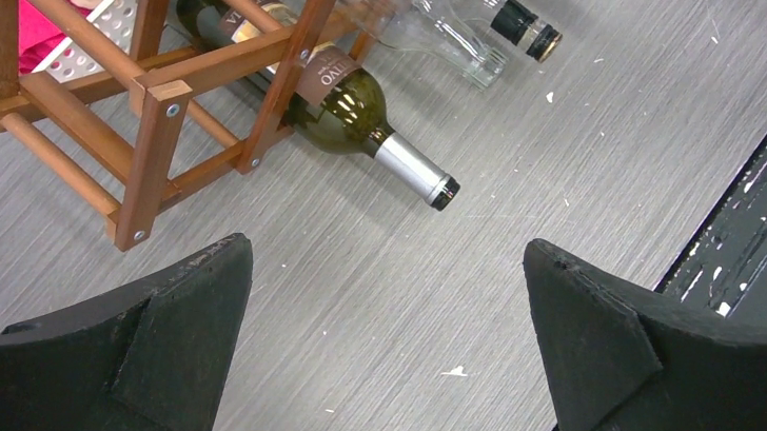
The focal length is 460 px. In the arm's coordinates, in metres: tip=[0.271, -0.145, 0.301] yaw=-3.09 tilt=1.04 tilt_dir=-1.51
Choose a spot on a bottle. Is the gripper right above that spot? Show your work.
Bottle: pixel (342, 124)
Spot straight below the gripper: (394, 259)
Error right in the picture: about -0.038 m
Error up in the picture: about 0.099 m
Picture right, in the arm's axes = (cos(yaw), sin(yaw)) = (cos(-3.09), sin(-3.09)) = (-0.999, -0.052)
Picture up, in the arm's axes = (-sin(yaw), cos(yaw)) = (0.052, -0.999)
Move = error right * picture right + error up * picture up = -0.038 * (-0.999, -0.052) + 0.099 * (0.052, -0.999) = (0.043, -0.097) m
Target = tip + move = (0.271, -0.145) + (0.043, -0.097) = (0.314, -0.242) m
Distance to move = sqrt(0.043^2 + (-0.097)^2) = 0.106 m
Lined up (within 0.02 m)? 0.106 >= 0.02, so no
